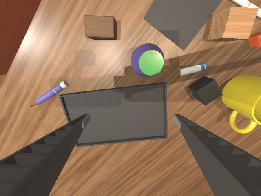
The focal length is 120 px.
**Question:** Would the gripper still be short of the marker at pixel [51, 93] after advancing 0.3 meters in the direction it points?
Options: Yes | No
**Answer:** No

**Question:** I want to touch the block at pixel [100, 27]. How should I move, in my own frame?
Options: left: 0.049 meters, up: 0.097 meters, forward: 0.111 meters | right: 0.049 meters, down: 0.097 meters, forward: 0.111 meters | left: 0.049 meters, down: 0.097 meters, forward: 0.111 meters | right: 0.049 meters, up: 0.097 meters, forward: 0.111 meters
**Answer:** left: 0.049 meters, up: 0.097 meters, forward: 0.111 meters

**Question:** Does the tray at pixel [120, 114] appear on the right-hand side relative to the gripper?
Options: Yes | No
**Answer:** No

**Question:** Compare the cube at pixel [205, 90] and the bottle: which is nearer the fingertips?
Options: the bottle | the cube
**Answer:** the bottle

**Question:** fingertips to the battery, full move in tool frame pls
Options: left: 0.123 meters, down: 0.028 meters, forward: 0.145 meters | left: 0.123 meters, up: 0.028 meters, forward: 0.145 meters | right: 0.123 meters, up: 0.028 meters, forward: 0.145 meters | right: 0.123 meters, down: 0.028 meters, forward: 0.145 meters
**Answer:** right: 0.123 meters, up: 0.028 meters, forward: 0.145 meters

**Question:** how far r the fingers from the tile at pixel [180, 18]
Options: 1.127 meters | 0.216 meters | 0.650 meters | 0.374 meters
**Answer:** 0.216 meters

